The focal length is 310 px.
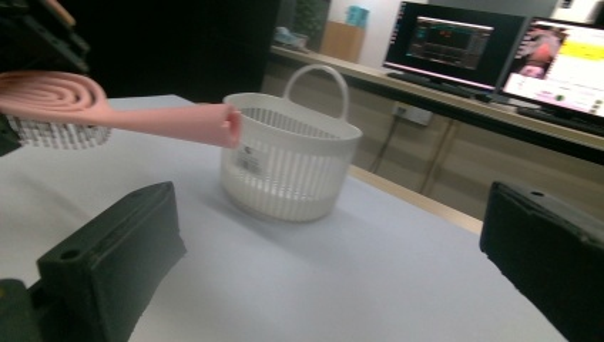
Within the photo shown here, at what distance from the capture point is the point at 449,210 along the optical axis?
1.666ft

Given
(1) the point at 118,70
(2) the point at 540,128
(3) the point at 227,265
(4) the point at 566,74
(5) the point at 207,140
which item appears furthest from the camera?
(4) the point at 566,74

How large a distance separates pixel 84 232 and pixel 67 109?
0.195 meters

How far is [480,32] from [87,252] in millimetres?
1886

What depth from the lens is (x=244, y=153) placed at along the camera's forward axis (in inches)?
12.33

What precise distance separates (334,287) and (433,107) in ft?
4.307

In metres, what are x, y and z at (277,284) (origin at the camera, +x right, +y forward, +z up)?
(-0.020, 0.250, -0.092)

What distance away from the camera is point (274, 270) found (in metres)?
0.264

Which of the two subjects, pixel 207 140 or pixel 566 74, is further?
pixel 566 74

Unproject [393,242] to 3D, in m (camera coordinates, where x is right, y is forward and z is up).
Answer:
(0.101, 0.339, -0.080)

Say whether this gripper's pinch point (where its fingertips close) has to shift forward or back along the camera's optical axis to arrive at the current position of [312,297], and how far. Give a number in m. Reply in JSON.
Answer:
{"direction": "forward", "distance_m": 0.133}

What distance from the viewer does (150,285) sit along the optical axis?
7.3 cm

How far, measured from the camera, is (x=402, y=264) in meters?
0.307

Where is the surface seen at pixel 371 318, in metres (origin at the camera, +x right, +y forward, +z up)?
(0.054, 0.238, -0.115)

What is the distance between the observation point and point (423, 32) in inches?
65.91

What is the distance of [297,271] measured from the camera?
10.56 inches

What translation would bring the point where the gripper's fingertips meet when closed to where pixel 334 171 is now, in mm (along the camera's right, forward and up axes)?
(25, 207, 5)

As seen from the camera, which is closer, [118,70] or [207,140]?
[207,140]

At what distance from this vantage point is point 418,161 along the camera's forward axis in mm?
1508

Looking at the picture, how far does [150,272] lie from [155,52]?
4.192 ft

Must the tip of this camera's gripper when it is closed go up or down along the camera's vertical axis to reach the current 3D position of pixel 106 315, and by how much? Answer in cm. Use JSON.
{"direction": "down", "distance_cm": 2.1}

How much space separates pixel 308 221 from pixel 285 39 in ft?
6.213

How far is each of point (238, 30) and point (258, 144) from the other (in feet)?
4.061

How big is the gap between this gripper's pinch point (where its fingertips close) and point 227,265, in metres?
0.177

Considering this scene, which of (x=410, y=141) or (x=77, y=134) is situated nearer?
(x=77, y=134)

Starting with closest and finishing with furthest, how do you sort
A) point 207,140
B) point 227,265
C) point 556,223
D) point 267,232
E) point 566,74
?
point 556,223
point 207,140
point 227,265
point 267,232
point 566,74

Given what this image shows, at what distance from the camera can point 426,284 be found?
0.288m
